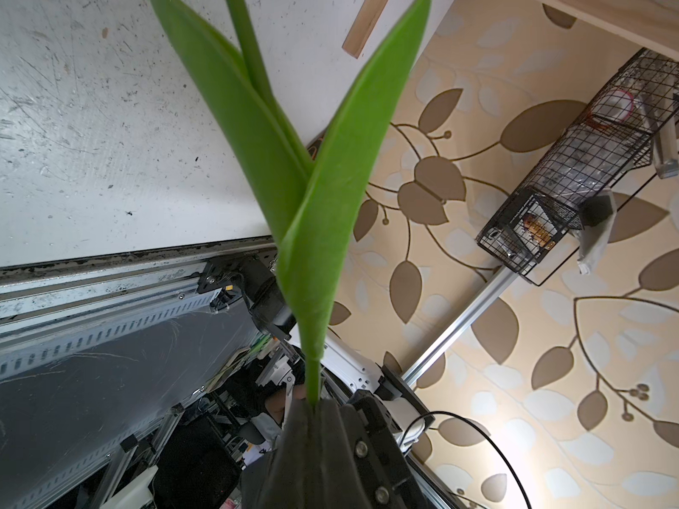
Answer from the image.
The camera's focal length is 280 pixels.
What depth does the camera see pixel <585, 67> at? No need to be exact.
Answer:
59 centimetres
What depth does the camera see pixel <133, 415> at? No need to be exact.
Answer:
54 centimetres
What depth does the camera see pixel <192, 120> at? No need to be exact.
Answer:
27 centimetres
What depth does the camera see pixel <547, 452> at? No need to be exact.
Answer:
67 centimetres
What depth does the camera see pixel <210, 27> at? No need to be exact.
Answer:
8 centimetres
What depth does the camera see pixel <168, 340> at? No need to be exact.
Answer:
48 centimetres
